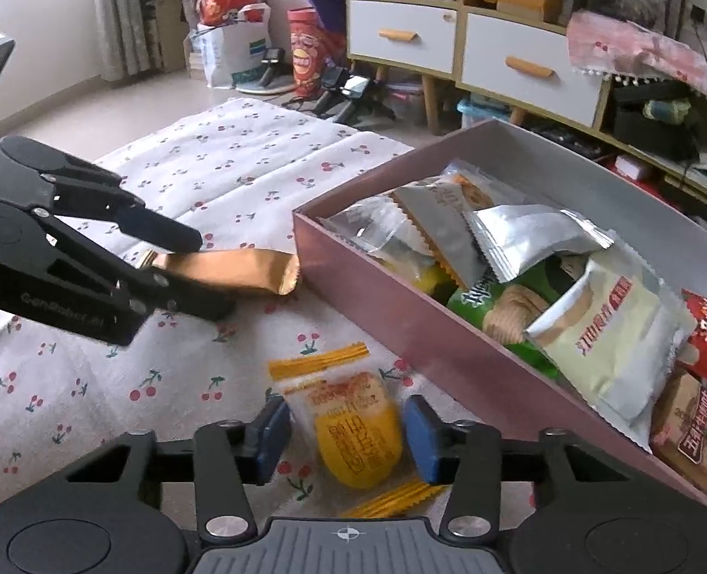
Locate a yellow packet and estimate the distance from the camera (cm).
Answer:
[354, 433], 13.8 cm

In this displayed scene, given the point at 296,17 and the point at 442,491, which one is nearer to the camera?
the point at 442,491

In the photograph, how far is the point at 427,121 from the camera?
1.14 m

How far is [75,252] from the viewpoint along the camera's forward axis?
0.13m

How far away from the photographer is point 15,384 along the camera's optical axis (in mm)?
165

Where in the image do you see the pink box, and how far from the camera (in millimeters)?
(377, 290), 169 millimeters

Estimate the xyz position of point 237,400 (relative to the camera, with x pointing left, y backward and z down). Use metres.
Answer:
(0.049, -0.166, 0.048)

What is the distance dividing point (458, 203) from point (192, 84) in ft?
6.60

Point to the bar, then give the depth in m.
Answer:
(248,271), 0.211 m

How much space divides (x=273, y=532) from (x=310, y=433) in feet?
0.30

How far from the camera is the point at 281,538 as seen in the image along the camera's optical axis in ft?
0.17

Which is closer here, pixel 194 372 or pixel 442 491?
pixel 442 491

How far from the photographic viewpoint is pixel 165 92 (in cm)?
171.2

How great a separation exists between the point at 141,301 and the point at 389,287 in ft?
0.32

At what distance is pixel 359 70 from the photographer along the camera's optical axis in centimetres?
118.9

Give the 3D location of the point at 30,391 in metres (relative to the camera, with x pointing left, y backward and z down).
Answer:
(0.170, -0.162, 0.053)

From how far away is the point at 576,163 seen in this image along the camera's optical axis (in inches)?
9.98

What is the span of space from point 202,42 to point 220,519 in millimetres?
1931

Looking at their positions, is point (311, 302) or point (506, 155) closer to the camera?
point (311, 302)

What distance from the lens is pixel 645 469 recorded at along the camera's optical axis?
0.10 m
